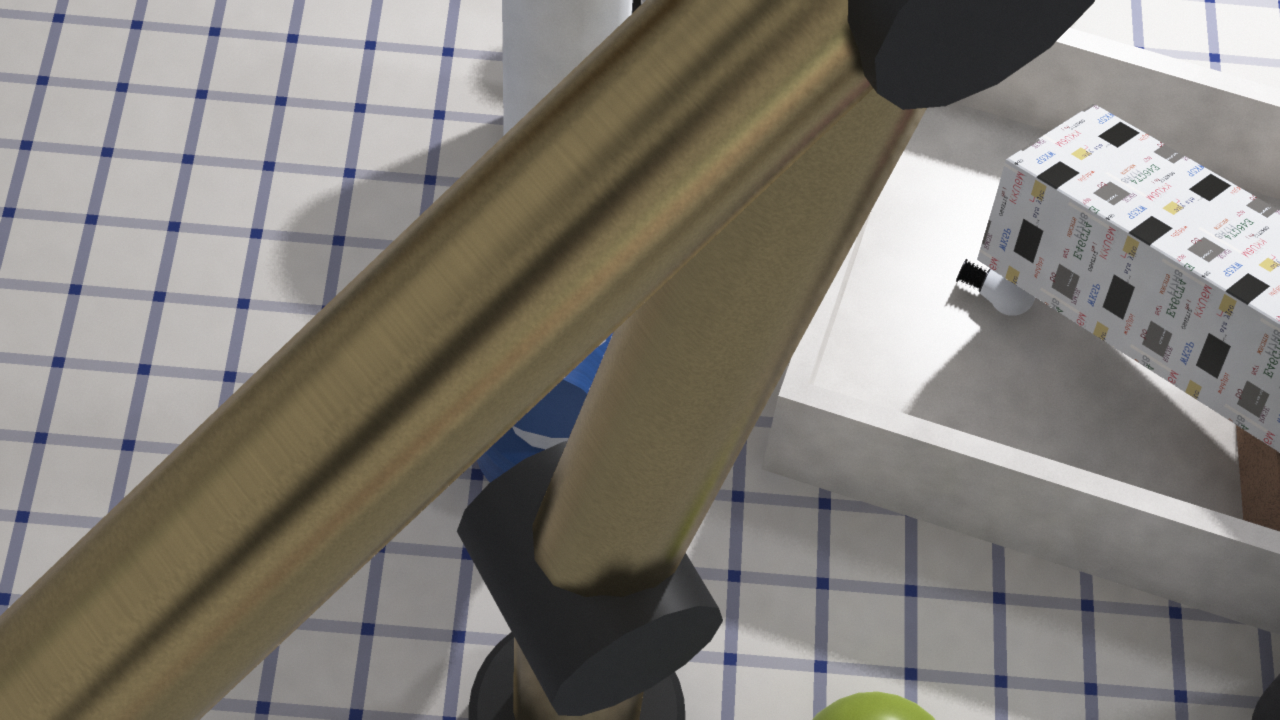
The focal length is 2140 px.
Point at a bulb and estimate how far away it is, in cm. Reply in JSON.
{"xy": [995, 289], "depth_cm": 108.7}
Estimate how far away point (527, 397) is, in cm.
55.1
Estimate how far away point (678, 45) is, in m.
0.530
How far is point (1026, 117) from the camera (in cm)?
115.7
